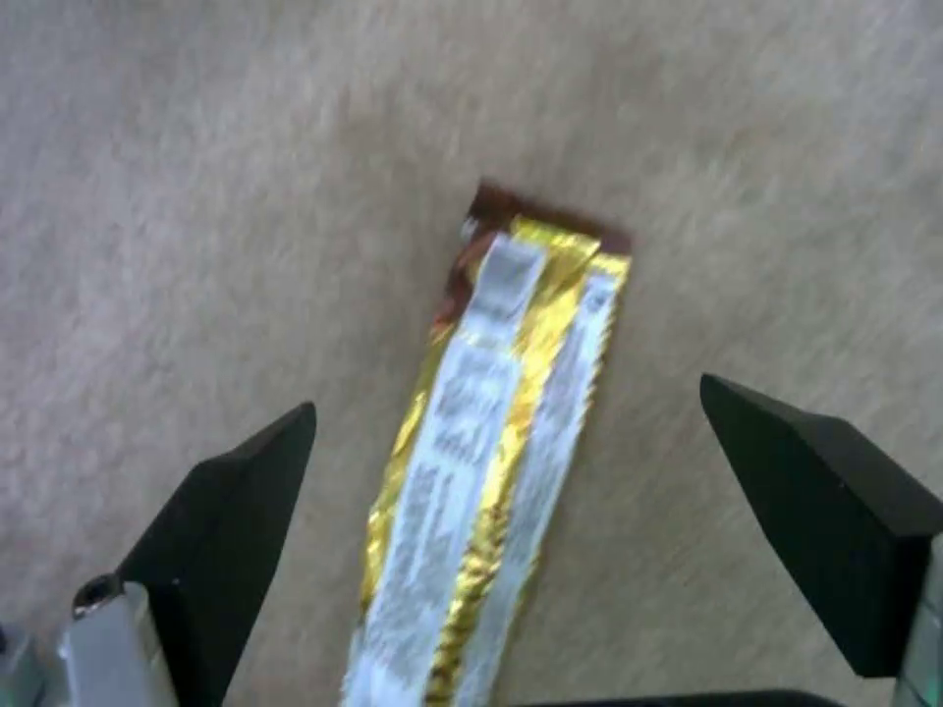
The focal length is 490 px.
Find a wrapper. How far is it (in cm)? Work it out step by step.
Location: (538, 273)
Opposite edges: (396, 437), (558, 490)
Size in pixels = sqrt((558 - 396)^2 + (490 - 437)^2) = 170 px
True size ≈ 6.8 cm
Depth = focal length * true size / size in pixels = 490 * 6.8 / 170 = 19.6 cm
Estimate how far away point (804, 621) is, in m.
0.178
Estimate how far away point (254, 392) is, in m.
0.228
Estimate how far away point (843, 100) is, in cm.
20.7
